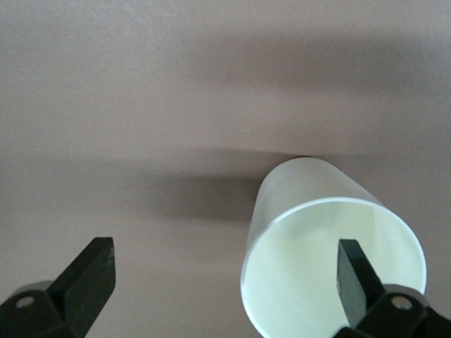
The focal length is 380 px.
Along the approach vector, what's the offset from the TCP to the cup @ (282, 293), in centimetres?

About 1.9 centimetres.

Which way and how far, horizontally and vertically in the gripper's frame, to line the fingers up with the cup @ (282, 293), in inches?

Move the gripper 1.0 inches to the right and 1.0 inches down.

